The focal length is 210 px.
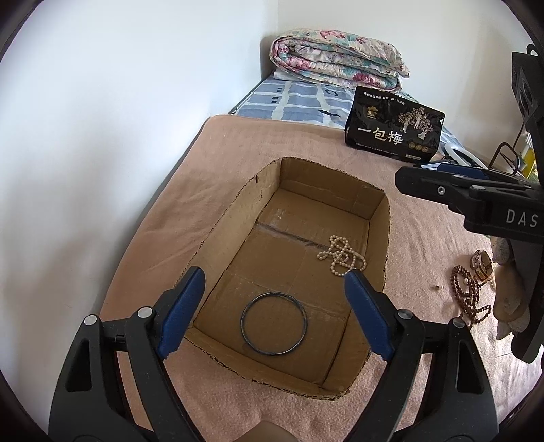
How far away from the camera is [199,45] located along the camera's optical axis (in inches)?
13.46

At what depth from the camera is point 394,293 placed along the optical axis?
22.6 centimetres

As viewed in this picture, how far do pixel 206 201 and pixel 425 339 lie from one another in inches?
12.68

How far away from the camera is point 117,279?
8.63 inches

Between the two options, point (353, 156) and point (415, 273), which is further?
point (353, 156)

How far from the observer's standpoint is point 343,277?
0.786 feet

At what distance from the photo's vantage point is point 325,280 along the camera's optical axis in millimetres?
237

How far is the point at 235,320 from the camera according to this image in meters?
0.202

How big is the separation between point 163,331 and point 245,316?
0.517ft

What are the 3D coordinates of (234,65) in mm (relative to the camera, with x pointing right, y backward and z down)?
(-129, -569, -503)

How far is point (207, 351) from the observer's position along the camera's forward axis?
0.433ft

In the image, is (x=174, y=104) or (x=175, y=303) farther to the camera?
(x=174, y=104)

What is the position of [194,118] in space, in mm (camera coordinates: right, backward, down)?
(-183, -432, -226)

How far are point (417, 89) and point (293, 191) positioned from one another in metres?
1.653

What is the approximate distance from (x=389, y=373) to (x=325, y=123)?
0.597 m

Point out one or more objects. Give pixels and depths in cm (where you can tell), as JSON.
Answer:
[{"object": "brown bead string", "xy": [468, 292]}, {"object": "open cardboard box", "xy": [238, 218], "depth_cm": 24.9}, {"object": "pink blanket", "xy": [415, 238], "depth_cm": 28.4}]

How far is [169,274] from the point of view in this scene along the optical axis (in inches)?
9.31

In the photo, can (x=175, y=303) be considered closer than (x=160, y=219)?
Yes
